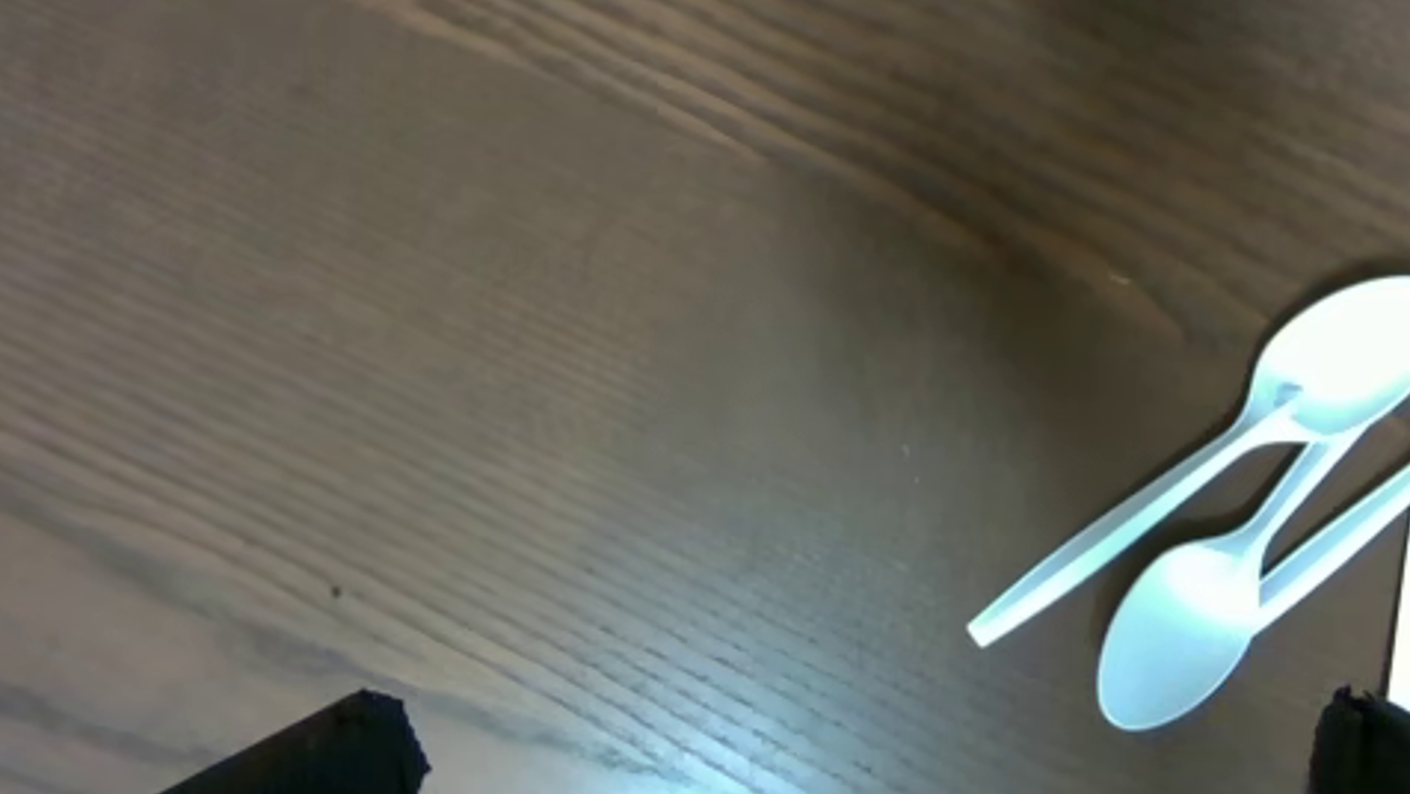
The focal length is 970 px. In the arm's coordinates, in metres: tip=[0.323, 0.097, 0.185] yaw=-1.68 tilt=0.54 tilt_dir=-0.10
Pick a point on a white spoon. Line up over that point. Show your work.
White spoon: at (1352, 357)
Where the gripper would land: (851, 573)
Gap right in the image ~ 0.150 m
Gap up in the image ~ 0.066 m
Image right, in the arm's axes = (cos(yaw), sin(yaw)) = (cos(-1.68), sin(-1.68)) = (-0.109, -0.994)
Image up, in the arm's axes = (-sin(yaw), cos(yaw)) = (0.994, -0.109)
Move = gap right * image right + gap up * image up = 0.150 * (-0.109, -0.994) + 0.066 * (0.994, -0.109) = (0.049, -0.156) m
Target = tip + move = (0.323, 0.097) + (0.049, -0.156) = (0.372, -0.059) m
Distance to move = sqrt(0.049**2 + (-0.156)**2) = 0.164 m
Lined up before moving (within 0.02 m)? 0.164 >= 0.02, so no
